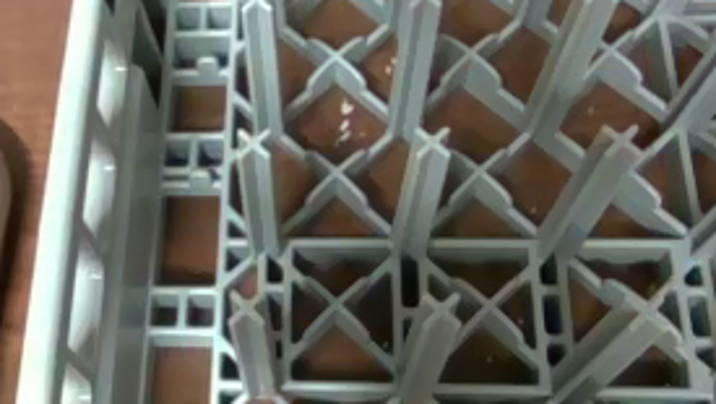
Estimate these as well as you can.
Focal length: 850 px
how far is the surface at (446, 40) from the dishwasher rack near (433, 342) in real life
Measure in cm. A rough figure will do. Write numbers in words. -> fifteen centimetres
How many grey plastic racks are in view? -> There is one grey plastic rack.
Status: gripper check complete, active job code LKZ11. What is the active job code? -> LKZ11
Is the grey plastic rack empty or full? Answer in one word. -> Empty
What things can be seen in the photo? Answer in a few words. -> A grey plastic rack with prongs, a brown surface
